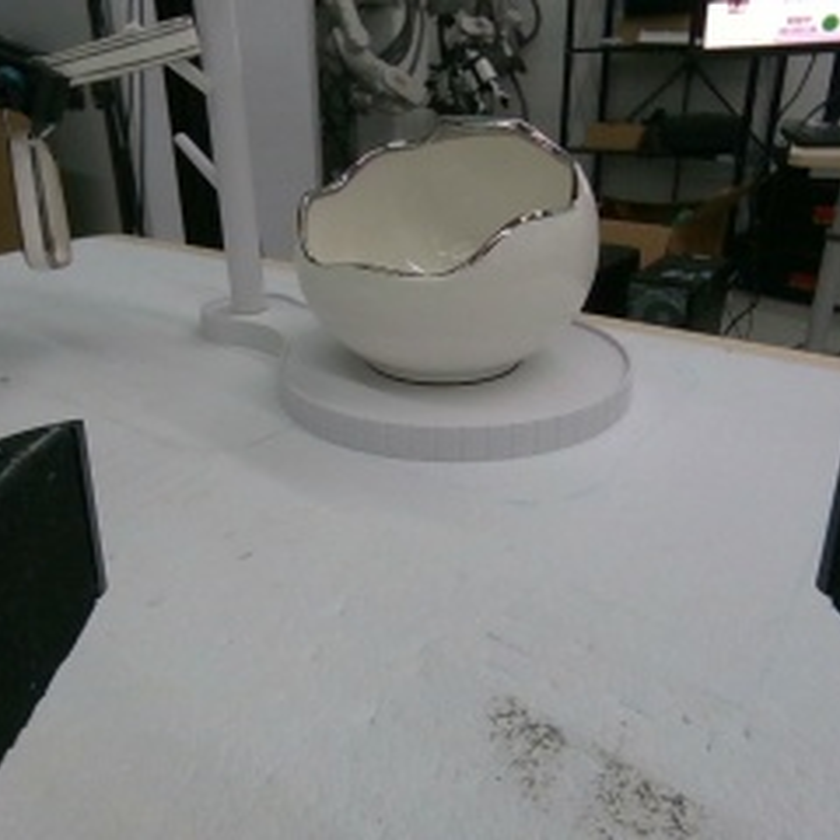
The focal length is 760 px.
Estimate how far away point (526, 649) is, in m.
0.20
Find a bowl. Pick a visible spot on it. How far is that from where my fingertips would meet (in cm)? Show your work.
Where the fingertips would meet: pixel (437, 463), depth ~ 11.2 cm
Bowl: pixel (446, 243), depth ~ 38.7 cm
Forward = object depth - fingertip depth = 38.7 - 11.2 = 27.5 cm
Right of the fingertips ~ 2.6 cm
Down from the fingertips ~ -9.6 cm
Total distance = sqrt(forward**2 + right**2 + down**2) = sqrt(27.5**2 + 2.6**2 + (-9.6)**2) = 29.2 cm
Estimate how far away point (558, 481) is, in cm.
28.3
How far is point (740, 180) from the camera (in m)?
2.68
